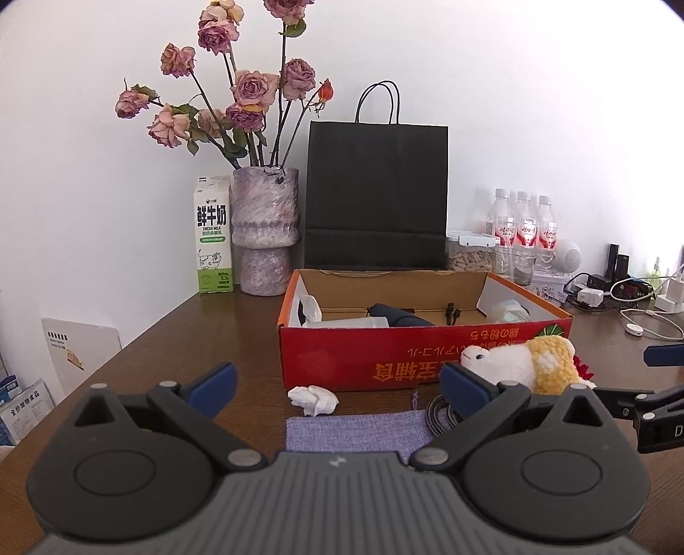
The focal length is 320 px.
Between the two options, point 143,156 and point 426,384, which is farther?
point 143,156

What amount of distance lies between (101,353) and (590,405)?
1.093 meters

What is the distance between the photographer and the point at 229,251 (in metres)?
0.598

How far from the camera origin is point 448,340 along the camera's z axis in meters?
0.287

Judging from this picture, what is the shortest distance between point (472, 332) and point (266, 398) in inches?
8.21

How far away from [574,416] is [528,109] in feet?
2.568

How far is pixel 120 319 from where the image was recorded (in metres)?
0.745

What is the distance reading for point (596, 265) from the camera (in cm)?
66.7

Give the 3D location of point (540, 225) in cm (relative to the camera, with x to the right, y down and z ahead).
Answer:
(45.8, -13.8, 61.1)

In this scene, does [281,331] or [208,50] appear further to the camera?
[208,50]

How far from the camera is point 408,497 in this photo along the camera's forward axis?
0.153 feet

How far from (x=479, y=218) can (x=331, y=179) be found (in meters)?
0.349

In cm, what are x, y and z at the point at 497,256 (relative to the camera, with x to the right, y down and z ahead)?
(30.0, -5.5, 54.9)

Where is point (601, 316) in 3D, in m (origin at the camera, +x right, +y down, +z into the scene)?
(0.538, 0.061, 0.487)

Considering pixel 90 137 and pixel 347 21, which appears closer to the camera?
pixel 347 21

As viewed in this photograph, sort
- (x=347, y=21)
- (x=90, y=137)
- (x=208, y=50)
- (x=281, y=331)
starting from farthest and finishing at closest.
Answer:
(x=90, y=137), (x=347, y=21), (x=208, y=50), (x=281, y=331)

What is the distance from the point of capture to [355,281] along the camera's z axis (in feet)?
1.646

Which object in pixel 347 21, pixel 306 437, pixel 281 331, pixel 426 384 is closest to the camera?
pixel 306 437

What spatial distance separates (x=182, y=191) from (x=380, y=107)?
48.1 centimetres

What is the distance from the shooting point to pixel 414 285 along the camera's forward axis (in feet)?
1.671

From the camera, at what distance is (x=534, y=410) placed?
0.077m

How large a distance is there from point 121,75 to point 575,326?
1.199m

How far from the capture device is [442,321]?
477mm
